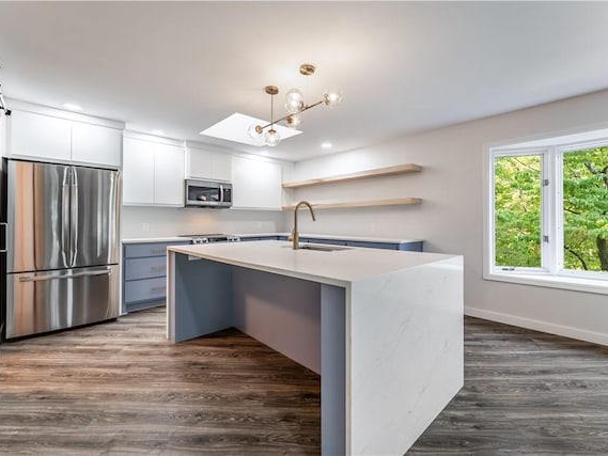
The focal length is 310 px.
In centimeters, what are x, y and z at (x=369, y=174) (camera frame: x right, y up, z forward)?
(94, 76, 439)

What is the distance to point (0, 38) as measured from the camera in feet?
6.75

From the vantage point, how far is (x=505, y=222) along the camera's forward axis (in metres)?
3.57

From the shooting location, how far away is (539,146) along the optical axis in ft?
11.0

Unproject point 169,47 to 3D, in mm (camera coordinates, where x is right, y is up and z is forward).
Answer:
(-913, 1230, 2133)

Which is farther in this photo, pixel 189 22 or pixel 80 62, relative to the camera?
pixel 80 62

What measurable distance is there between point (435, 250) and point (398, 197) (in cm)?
91

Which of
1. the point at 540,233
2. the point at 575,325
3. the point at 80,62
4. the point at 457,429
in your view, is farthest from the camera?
the point at 540,233

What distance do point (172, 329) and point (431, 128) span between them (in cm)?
367

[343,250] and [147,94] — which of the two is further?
[147,94]

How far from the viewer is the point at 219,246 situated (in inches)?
111

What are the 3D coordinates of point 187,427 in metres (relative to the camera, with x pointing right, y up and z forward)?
(-0.62, -1.07, 1.68)

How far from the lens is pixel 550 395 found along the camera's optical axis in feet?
6.33

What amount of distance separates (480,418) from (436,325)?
0.59 m

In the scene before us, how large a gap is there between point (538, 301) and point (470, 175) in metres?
1.51

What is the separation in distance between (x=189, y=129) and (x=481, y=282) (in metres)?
4.03

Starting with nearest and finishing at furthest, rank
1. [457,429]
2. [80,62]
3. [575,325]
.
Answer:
[457,429]
[80,62]
[575,325]

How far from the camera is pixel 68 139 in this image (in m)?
3.32

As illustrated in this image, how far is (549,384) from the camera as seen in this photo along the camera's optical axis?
80.8 inches

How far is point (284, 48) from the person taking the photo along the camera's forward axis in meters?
2.10

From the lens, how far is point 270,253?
7.10 feet

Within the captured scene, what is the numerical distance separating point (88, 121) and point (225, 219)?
7.95ft

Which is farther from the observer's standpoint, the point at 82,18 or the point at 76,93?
the point at 76,93
